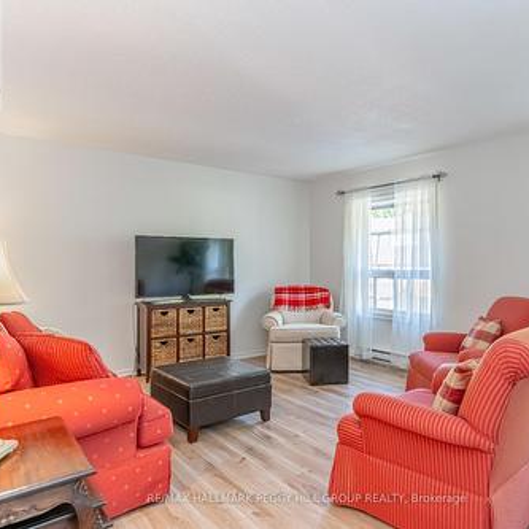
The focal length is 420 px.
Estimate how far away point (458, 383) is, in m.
1.84
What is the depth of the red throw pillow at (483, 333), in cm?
342.6
